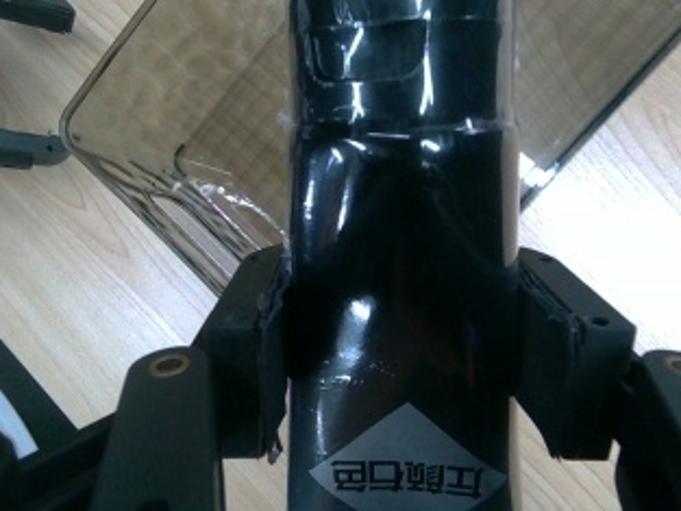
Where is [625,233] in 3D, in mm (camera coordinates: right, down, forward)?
(130, -10, 211)

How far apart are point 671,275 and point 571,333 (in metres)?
0.177

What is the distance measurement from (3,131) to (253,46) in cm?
12.3

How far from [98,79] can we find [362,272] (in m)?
0.161

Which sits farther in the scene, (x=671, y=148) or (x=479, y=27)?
(x=671, y=148)

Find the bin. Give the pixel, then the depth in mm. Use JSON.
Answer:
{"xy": [166, 81], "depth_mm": 218}

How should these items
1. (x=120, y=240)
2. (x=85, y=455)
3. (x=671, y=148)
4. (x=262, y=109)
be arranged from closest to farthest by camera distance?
(x=85, y=455), (x=671, y=148), (x=262, y=109), (x=120, y=240)

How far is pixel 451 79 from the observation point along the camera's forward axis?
0.238ft

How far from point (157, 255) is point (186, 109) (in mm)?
81

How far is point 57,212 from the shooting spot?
0.282 metres

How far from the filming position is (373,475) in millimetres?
78

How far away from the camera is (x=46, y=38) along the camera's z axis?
280 millimetres

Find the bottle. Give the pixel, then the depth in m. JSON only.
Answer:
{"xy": [401, 212], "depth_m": 0.075}

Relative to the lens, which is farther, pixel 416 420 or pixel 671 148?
pixel 671 148

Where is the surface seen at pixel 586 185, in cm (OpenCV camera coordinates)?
(11.4, -3.2, 21.4)

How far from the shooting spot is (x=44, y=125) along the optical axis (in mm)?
282

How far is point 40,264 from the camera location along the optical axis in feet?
0.933

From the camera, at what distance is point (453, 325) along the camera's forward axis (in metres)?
0.077

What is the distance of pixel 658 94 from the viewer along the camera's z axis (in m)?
0.206
